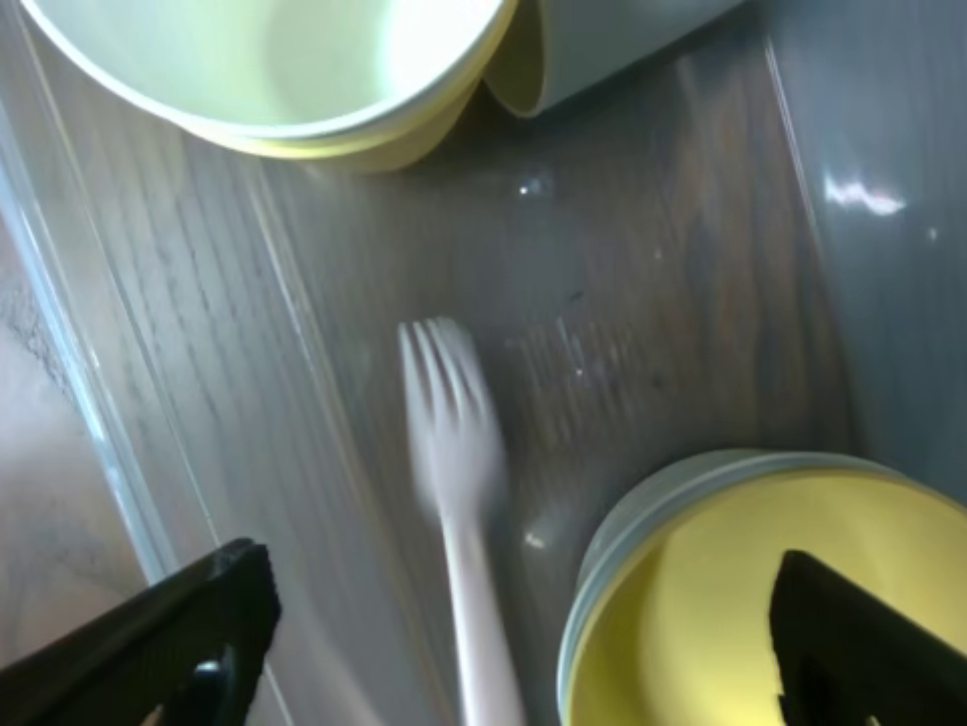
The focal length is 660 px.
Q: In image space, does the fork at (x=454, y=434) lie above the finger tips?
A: Yes.
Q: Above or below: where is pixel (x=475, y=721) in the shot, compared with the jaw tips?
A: Pixel (x=475, y=721) appears below the jaw tips in the shot.
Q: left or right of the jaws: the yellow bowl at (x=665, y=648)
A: Looks like right.
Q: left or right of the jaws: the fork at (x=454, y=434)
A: Looks like left.
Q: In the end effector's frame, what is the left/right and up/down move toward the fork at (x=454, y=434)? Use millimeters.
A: You'd move 20 mm to the left and 38 mm down.
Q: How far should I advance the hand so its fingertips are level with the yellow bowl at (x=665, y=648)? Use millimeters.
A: 79 mm ahead.
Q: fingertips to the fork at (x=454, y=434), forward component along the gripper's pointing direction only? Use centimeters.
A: 11.0 cm more.
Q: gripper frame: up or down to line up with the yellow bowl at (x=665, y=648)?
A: Move the gripper down.
